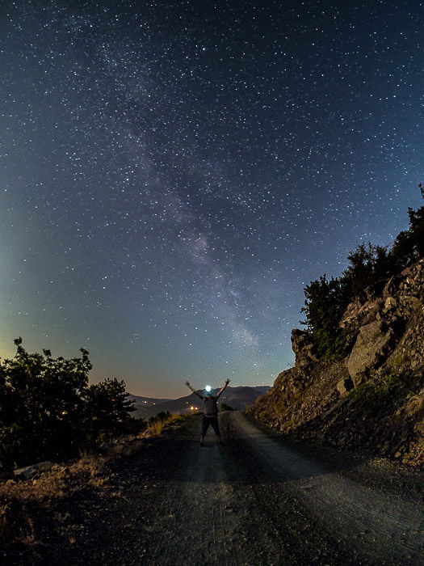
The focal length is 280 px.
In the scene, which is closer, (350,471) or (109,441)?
(350,471)

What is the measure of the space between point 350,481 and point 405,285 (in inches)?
446

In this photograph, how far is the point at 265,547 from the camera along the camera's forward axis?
11.5ft

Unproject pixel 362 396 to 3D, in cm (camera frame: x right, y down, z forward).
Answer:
(604, 456, 1115)

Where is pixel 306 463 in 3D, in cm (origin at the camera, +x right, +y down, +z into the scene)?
(264, 505, 775)

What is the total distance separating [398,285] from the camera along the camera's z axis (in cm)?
1483

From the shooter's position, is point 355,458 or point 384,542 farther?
point 355,458

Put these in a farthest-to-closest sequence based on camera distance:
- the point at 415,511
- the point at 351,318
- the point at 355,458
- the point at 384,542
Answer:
the point at 351,318
the point at 355,458
the point at 415,511
the point at 384,542

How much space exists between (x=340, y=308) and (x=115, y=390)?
18601 millimetres

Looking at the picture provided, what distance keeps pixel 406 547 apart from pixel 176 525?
3071mm

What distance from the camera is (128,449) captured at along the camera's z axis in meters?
9.29

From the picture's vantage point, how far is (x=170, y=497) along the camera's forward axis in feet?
18.0

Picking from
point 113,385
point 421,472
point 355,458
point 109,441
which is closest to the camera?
point 421,472

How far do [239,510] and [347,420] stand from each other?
756cm

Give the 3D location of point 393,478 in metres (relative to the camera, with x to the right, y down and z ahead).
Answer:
(3.85, 4.14, 5.88)

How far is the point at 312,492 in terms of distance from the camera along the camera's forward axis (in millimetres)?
5398

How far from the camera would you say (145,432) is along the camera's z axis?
49.2ft

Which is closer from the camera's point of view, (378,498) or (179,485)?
(378,498)

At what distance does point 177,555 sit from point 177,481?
3448mm

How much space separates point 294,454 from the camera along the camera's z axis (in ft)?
29.7

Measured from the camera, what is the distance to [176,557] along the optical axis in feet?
11.1

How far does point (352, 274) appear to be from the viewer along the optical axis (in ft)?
71.0

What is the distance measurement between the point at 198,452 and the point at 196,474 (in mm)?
2884
